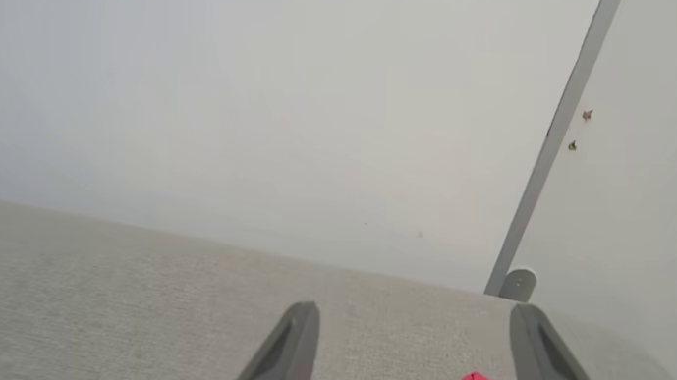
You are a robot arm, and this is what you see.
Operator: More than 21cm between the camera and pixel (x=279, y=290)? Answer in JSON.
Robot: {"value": true}
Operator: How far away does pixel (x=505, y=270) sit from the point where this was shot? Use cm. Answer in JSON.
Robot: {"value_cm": 59.6}
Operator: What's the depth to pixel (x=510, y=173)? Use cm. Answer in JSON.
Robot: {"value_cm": 53.6}
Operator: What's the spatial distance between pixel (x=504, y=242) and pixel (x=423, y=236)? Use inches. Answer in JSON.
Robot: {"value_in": 4.0}
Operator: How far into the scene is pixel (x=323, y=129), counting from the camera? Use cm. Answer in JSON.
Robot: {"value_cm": 53.3}
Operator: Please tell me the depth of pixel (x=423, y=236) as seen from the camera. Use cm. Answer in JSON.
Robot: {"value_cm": 58.2}
